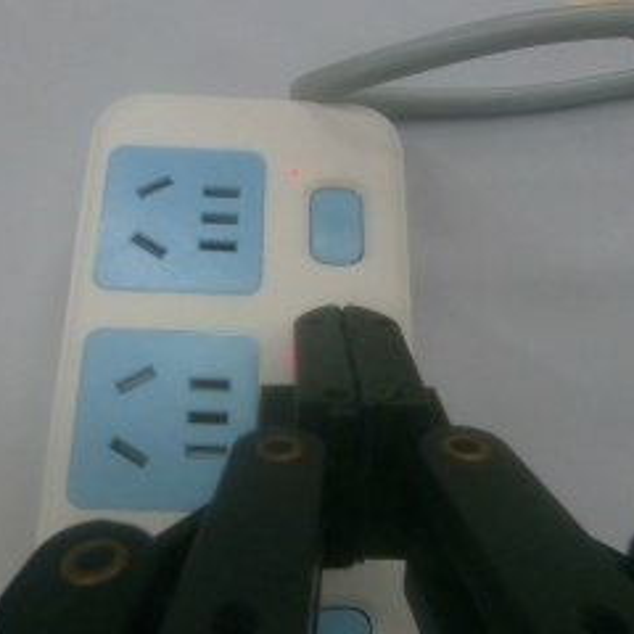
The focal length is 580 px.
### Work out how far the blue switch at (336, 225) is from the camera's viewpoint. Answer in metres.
0.12 metres from the camera.

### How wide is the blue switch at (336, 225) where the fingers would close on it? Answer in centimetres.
I'd estimate 1 centimetre.

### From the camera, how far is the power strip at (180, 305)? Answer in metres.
Depth: 0.12 metres.

